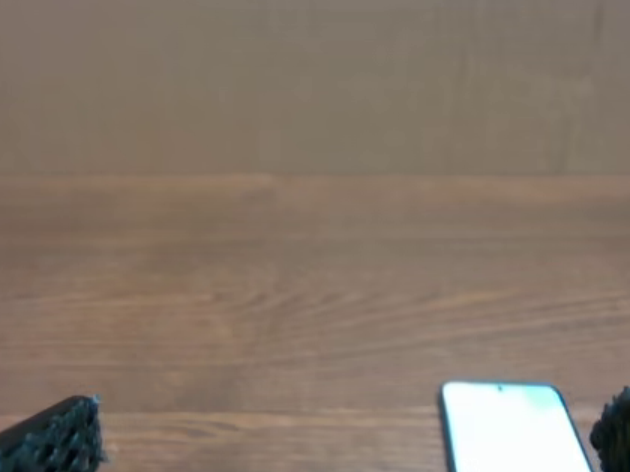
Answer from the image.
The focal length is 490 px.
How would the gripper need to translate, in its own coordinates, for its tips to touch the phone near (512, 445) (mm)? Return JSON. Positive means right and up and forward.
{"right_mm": 100, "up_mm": -148, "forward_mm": 128}
